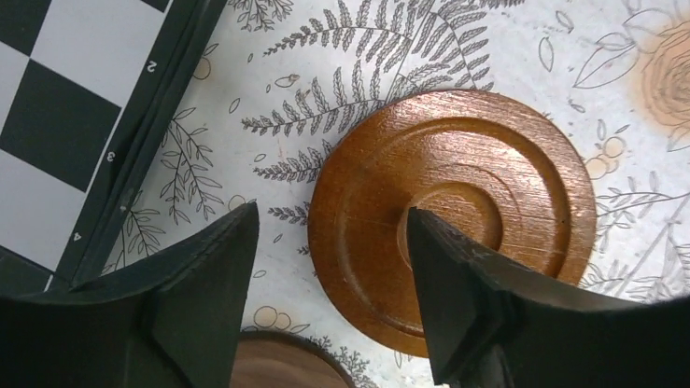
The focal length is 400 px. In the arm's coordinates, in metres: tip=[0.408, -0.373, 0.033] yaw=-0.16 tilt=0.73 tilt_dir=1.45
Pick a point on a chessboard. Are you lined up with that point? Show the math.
Chessboard: at (67, 15)
Where the gripper would land if lowered vertically: (332, 215)
Gap right in the image ≈ -0.089 m
Gap up in the image ≈ 0.072 m
Image right, in the arm's axes = (cos(yaw), sin(yaw)) = (cos(-0.16), sin(-0.16)) = (0.987, -0.159)
Image up, in the arm's axes = (-sin(yaw), cos(yaw)) = (0.159, 0.987)
Move = gap right · image right + gap up · image up = -0.089 · (0.987, -0.159) + 0.072 · (0.159, 0.987) = (-0.076, 0.085) m
Goal = tip + move = (0.408, -0.373) + (-0.076, 0.085) = (0.332, -0.288) m
Length of the move = √((-0.076)² + 0.085²) = 0.114 m
Lined up (within 0.02 m)? 0.114 ≥ 0.02, so no
